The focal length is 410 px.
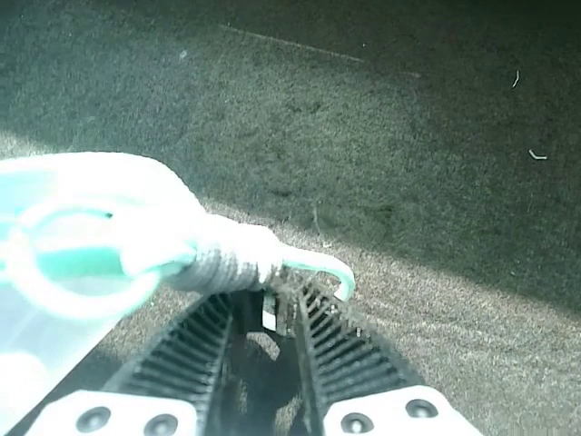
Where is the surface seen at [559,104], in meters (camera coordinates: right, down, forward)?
(0.140, -0.055, 0.211)

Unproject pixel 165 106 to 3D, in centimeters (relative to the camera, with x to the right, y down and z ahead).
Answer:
(-6.9, -6.0, 23.6)

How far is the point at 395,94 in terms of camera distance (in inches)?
8.77

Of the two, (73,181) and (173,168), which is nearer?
(73,181)

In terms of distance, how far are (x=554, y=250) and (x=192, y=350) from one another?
17.7 cm

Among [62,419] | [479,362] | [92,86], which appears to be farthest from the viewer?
[92,86]

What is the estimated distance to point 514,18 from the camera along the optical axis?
22.7 cm

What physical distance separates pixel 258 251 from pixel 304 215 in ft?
0.334

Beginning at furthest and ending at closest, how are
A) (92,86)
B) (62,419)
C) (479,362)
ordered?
(92,86) > (479,362) > (62,419)

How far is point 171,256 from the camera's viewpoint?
86mm

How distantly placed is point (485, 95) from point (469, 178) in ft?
0.154

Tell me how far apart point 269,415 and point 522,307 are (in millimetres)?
125

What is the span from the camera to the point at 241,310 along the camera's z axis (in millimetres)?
114

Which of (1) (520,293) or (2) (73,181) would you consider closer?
(2) (73,181)

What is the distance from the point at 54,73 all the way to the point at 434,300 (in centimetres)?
25.0

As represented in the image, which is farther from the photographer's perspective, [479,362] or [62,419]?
[479,362]

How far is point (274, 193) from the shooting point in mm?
215

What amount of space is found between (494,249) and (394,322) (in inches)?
2.32

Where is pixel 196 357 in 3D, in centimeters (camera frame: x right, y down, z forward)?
(-2.0, 3.3, 9.3)

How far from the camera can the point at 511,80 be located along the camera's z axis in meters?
0.217

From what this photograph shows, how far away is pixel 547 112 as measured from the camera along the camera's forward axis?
0.211m

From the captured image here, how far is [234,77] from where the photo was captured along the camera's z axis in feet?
0.774

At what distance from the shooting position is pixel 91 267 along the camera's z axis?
8.6cm
